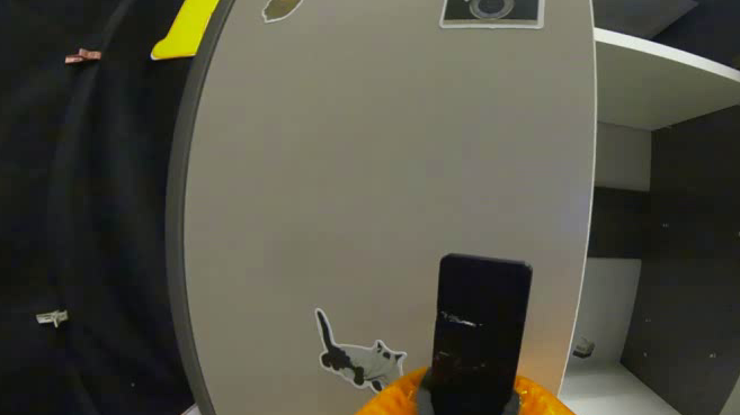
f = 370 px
Tell me if the surface at (341, 288) is farther away than the surface at (531, 162). Return JSON.
Answer:
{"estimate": true}
The surface at (187, 369) — depth (centimeters)? Return JSON.
Answer:
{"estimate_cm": 19.7}
distance camera the surface at (308, 211)
(Unit: centimeters) Return JSON.
Answer:
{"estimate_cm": 17.4}
In this picture, how far from the camera is the surface at (370, 350) (centimeters)? Return JSON.
Answer:
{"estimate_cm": 16.9}
